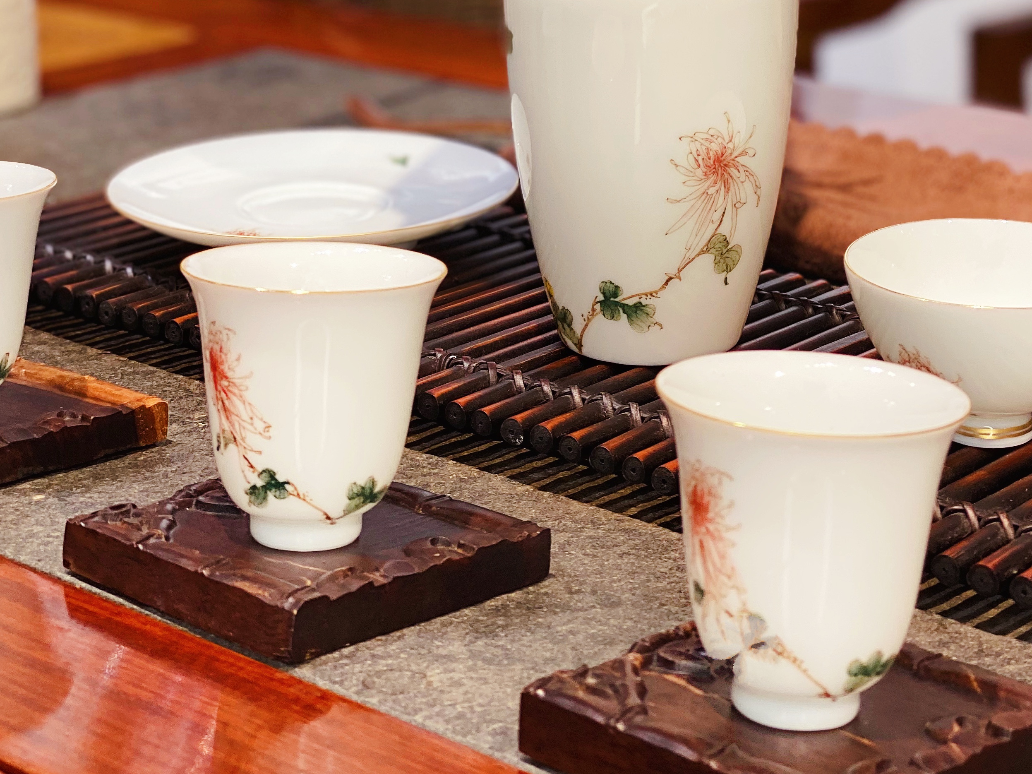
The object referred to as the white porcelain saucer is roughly 13 cm long.
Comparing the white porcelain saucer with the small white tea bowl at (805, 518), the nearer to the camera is the small white tea bowl.
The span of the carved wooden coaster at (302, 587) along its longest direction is 11 cm.
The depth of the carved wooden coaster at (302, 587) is 66 cm.
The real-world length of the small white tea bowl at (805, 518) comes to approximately 8 cm.
